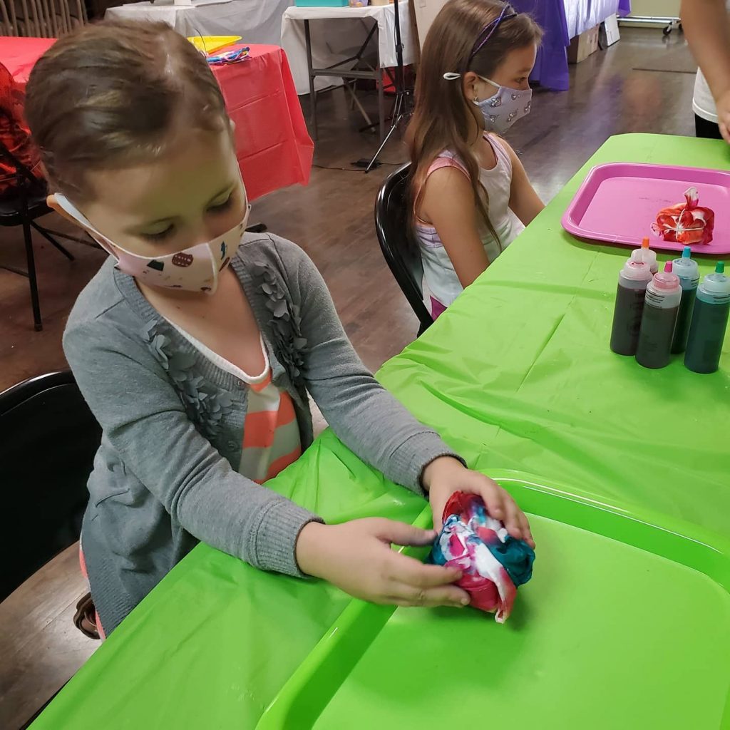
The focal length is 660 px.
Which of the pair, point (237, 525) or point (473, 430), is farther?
point (473, 430)

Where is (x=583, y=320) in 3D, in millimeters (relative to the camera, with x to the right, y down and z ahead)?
(328, -67, 995)

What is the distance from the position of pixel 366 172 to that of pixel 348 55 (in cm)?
135

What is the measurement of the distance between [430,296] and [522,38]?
0.58 meters

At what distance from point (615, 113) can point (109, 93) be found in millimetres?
4655

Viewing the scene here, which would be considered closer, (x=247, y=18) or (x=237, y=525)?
(x=237, y=525)

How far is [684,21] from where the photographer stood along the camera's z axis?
1.50 metres

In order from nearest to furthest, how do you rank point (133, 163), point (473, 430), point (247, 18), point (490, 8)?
point (133, 163), point (473, 430), point (490, 8), point (247, 18)

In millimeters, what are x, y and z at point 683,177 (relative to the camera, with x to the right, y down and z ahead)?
(670, -394, 1394)

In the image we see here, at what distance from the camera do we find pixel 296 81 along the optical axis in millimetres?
4355

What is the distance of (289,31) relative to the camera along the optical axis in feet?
13.4

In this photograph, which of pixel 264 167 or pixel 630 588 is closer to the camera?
pixel 630 588

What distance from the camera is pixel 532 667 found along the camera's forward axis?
0.54 m

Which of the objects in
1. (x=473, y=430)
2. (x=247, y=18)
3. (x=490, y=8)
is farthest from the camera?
(x=247, y=18)

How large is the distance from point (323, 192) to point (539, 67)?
2481 millimetres

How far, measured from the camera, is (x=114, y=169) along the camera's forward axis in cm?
59

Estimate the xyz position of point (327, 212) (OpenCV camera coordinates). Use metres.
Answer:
(-0.19, -0.77, 3.35)

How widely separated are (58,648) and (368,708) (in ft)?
3.51

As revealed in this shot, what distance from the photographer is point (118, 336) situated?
698mm

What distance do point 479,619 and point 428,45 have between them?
125 cm

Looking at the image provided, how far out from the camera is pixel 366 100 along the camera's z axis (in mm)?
5121

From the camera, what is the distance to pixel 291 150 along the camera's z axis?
298 cm

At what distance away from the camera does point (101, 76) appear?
22.3 inches
